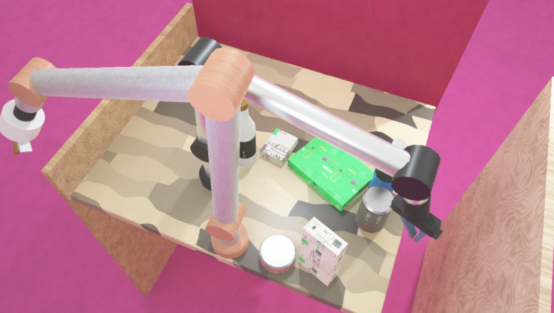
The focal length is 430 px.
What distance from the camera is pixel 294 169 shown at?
1.139 m

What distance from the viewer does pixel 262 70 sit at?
137.1 cm

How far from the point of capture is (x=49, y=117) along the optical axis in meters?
2.342

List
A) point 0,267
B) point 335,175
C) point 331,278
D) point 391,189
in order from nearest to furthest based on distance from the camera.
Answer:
point 331,278 < point 391,189 < point 335,175 < point 0,267

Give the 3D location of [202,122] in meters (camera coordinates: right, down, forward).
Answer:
(-0.157, -0.072, 0.899)

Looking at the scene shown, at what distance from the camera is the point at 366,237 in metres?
1.046

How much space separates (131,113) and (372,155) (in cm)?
80.9

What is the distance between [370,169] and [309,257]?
1.029ft

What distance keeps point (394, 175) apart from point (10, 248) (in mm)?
1886

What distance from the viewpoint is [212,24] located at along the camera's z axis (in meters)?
1.443

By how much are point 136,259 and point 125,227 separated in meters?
0.216

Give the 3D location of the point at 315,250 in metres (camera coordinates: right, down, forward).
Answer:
(0.079, 0.195, 0.885)

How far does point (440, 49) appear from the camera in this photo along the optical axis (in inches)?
46.40

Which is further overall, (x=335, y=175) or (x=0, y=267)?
(x=0, y=267)

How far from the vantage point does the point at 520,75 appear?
2.564 meters

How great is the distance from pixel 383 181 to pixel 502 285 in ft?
1.118

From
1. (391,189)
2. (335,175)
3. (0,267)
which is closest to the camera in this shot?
(391,189)

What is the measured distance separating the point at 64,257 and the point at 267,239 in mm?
1302

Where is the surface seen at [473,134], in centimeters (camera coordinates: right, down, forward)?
(106.3, -12.2, 230.7)

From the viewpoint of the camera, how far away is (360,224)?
1.044 metres

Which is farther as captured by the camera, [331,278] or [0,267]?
[0,267]

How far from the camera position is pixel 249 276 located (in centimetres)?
184.8

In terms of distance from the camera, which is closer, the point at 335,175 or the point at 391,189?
the point at 391,189
